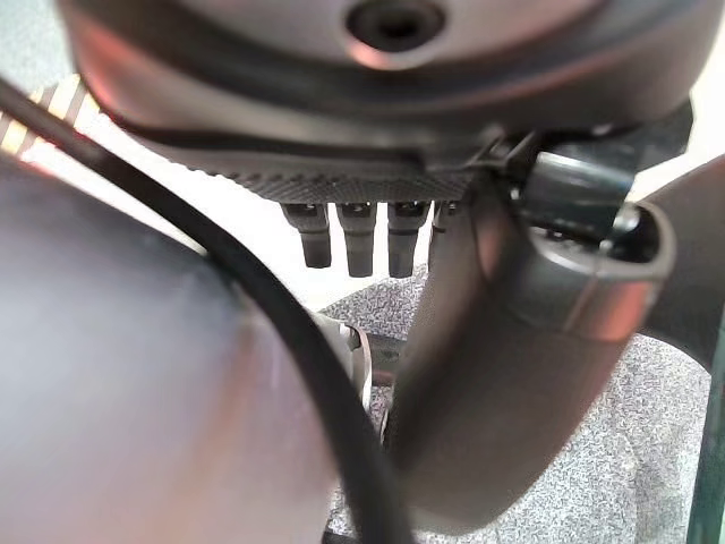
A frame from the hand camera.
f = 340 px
Q: Work out how far the surface at (505, 406) is from the camera's viewpoint. In centimeters, please. A rough figure will do.
A: 7 centimeters
Q: Quick one: depth of the surface at (415, 167) (centimeters)? A rough figure will do.
A: 6 centimeters
Q: Compute the norm of the vector from the surface at (497, 435) to the surface at (175, 473). In centimeters, please. A rough figure will do.
A: 7 centimeters
Q: Depth estimate for the surface at (484, 177), please. In centimeters, please. A rough figure will do.
A: 6 centimeters
